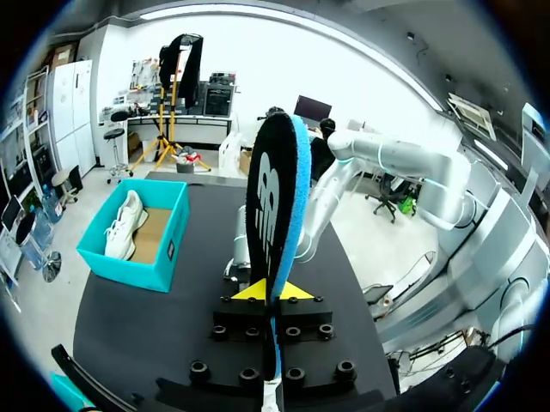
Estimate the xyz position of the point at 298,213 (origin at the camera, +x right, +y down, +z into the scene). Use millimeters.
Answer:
(11, 1, 77)

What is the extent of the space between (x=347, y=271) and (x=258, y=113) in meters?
2.706

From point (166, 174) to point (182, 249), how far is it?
0.529 m

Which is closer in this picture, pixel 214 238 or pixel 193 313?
pixel 193 313

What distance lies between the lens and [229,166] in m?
2.327

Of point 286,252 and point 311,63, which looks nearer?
point 286,252

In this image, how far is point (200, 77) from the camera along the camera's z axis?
6.775ft

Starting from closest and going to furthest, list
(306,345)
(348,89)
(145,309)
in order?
(306,345) < (145,309) < (348,89)

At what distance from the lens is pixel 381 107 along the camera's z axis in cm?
265.5

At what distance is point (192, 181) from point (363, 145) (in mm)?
793

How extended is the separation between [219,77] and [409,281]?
141.39 inches

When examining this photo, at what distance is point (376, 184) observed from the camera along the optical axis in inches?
144.18

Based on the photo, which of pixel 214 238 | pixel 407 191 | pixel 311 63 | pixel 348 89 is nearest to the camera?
pixel 214 238

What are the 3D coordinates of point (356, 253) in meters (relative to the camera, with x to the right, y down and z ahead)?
(0.920, 0.481, 1.837)

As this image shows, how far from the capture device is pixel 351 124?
283.8 centimetres

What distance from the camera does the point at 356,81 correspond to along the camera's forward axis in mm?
2341

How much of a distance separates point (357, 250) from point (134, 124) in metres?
3.951

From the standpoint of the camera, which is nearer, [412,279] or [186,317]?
[186,317]

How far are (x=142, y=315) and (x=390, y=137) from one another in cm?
83.9

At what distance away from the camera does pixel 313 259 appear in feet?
2.163

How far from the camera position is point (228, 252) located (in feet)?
1.956

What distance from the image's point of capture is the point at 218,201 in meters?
0.796

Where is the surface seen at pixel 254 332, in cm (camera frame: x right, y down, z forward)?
(-0.9, 5.7, 7.0)
